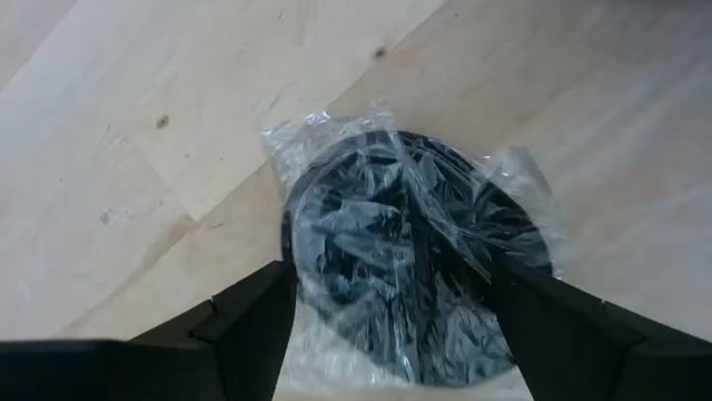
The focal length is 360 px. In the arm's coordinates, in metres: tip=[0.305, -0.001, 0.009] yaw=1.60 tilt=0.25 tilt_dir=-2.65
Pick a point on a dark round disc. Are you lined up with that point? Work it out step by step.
Dark round disc: at (412, 262)
Where the gripper would land: (392, 266)
Offset right in the image: about 0.006 m
Offset up in the image: about 0.002 m
Image right, in the arm's axes = (cos(yaw), sin(yaw)) = (cos(1.60), sin(1.60)) = (-0.029, 1.000)
Image up, in the arm's axes = (-sin(yaw), cos(yaw)) = (-1.000, -0.029)
Move = offset right * image right + offset up * image up = 0.006 * (-0.029, 1.000) + 0.002 * (-1.000, -0.029) = (-0.002, 0.006) m
New position = tip + move = (0.305, -0.001) + (-0.002, 0.006) = (0.303, 0.005) m
Length of the move = sqrt((-0.002)^2 + 0.006^2) = 0.006 m
Lined up (within 0.02 m)? 0.006 < 0.02, so yes
